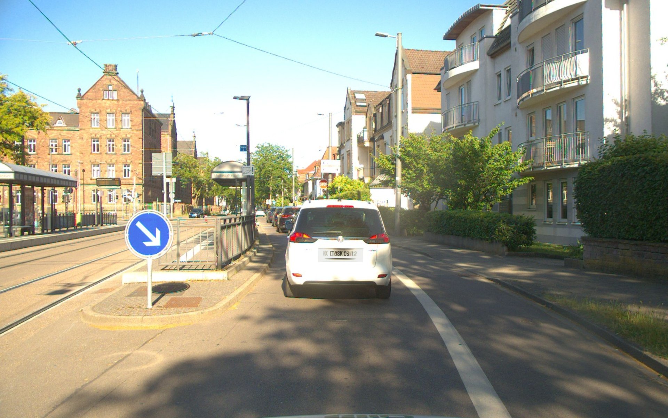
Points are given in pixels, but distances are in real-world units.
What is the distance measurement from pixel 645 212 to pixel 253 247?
33.8ft

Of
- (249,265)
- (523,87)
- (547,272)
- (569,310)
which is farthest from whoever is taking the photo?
(523,87)

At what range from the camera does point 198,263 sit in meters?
12.3

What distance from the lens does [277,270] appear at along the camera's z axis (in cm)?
1365

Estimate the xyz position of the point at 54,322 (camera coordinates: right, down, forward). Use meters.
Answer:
(-3.96, 1.54, 7.80)

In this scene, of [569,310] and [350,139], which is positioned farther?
[350,139]

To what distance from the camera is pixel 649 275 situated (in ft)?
35.7

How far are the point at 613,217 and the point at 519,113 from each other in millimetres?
13780

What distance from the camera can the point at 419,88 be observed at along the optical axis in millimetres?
43656

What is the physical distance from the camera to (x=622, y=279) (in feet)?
35.4

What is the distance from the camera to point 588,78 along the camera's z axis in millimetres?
19645

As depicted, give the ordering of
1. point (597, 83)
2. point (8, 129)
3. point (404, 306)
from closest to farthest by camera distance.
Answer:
point (404, 306)
point (597, 83)
point (8, 129)

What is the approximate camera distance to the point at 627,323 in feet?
22.6

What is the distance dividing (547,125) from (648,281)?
45.0ft

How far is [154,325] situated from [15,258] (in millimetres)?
13648

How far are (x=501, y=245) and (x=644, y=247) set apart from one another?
631cm

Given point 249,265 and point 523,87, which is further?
point 523,87

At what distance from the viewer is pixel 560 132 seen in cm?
2177

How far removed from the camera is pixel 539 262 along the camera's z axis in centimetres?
1486

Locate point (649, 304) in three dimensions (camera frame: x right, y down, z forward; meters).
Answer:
(4.55, 1.39, 8.26)

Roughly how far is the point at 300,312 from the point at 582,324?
13.1 feet

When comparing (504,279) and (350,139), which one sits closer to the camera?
(504,279)

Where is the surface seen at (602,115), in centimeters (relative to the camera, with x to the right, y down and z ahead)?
(887, -289, 1895)
